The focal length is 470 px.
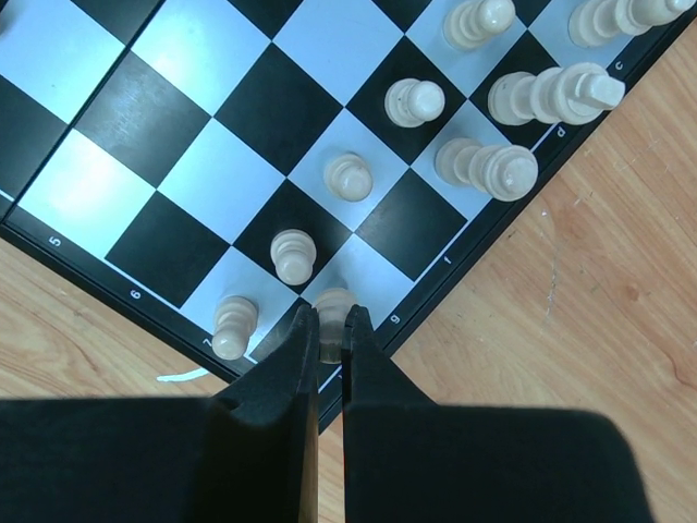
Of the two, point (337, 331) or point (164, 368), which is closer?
point (337, 331)

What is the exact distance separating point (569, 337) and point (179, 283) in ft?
0.58

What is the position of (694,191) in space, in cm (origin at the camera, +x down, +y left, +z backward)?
(-3.2, -15.7, -20.8)

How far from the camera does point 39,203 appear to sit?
15.8 cm

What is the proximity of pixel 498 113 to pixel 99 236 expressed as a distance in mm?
146

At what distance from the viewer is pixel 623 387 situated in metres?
0.23

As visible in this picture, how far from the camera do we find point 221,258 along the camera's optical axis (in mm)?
171

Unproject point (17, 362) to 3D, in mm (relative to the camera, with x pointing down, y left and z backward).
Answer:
(40, 133, -189)

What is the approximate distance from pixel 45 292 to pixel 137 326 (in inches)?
1.43

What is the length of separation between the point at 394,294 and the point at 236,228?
0.214ft

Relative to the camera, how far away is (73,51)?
14.6 centimetres

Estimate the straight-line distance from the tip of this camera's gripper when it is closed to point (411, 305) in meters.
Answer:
0.05

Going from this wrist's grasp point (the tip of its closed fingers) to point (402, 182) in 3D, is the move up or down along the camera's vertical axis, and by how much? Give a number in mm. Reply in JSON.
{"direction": "up", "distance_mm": 48}

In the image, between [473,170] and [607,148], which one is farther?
[607,148]

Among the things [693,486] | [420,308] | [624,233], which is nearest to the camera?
[420,308]

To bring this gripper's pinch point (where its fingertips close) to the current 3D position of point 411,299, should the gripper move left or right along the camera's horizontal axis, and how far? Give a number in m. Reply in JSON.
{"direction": "right", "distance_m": 0.028}

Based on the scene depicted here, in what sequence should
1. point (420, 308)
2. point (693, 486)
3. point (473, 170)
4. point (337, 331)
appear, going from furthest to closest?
point (693, 486) → point (420, 308) → point (473, 170) → point (337, 331)

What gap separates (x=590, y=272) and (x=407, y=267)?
93 millimetres

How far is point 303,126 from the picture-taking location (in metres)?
0.16

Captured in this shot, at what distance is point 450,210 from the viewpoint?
6.97 inches

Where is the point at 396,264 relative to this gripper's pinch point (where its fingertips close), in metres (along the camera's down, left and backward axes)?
(-0.018, -0.022, -0.031)

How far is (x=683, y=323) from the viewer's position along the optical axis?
227 mm

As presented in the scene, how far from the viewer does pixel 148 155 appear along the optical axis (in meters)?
0.16

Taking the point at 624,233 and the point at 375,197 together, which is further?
the point at 624,233

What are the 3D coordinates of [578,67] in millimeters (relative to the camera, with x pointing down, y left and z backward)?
(-52, -61, -122)

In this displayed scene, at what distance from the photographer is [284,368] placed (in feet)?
0.30

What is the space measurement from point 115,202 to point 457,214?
123 millimetres
